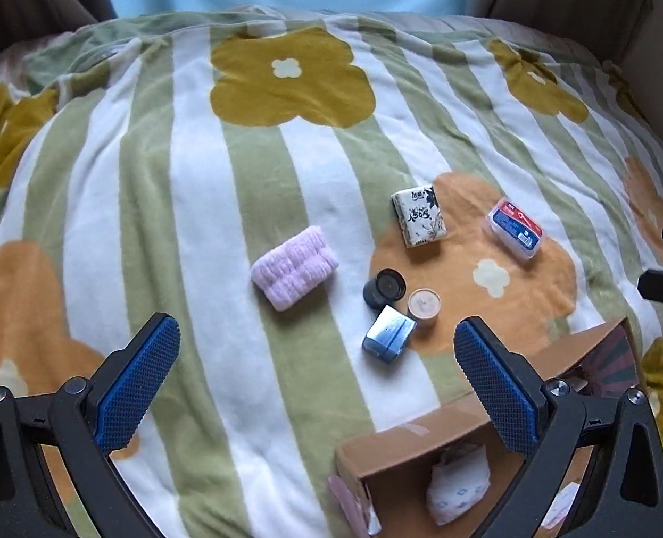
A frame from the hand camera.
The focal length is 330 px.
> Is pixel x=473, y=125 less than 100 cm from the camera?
yep
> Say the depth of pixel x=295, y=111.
Estimated at 42.9 cm.
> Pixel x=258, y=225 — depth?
That's 35.4 cm.
